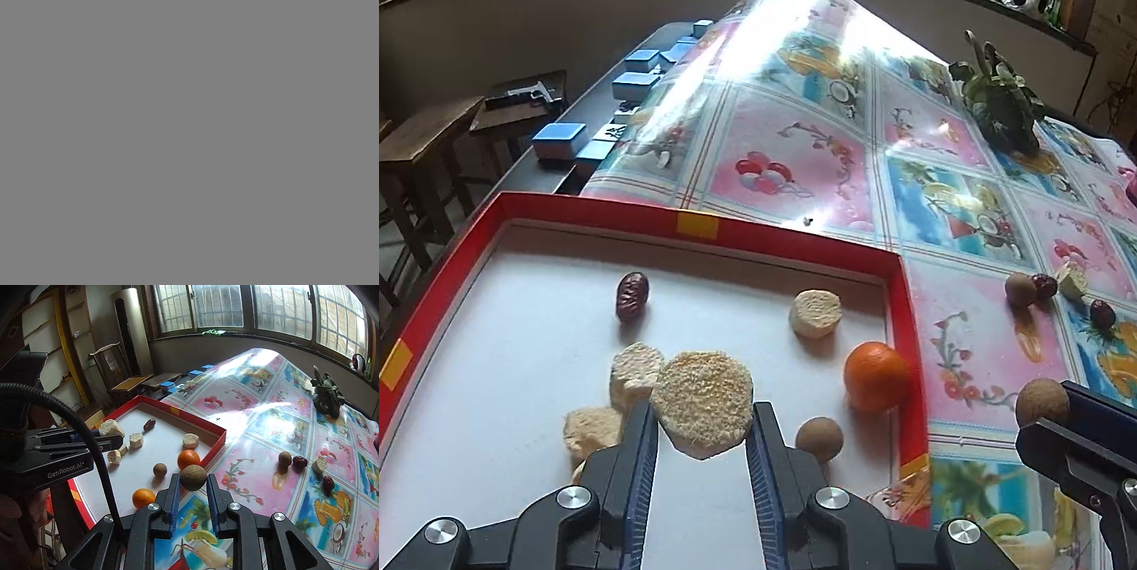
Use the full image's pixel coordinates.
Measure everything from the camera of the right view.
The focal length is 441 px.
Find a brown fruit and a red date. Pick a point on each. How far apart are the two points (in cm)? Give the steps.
Brown fruit: pixel (820, 439), depth ≈ 18.1 cm
Red date: pixel (632, 297), depth ≈ 22.8 cm
Difference across the image ≈ 10.8 cm
Depth difference = 22.8 - 18.1 = 4.7 cm
Straight-line distance = √(difference across the image² + depth difference²) = √(10.8² + 4.7²) = 11.8 cm
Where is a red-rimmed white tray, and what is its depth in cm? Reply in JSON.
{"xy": [777, 235], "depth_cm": 25.4}
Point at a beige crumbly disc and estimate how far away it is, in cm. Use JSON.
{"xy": [702, 414], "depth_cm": 10.4}
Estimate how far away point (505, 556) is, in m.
0.065
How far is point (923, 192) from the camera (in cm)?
33.8
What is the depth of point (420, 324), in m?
0.205
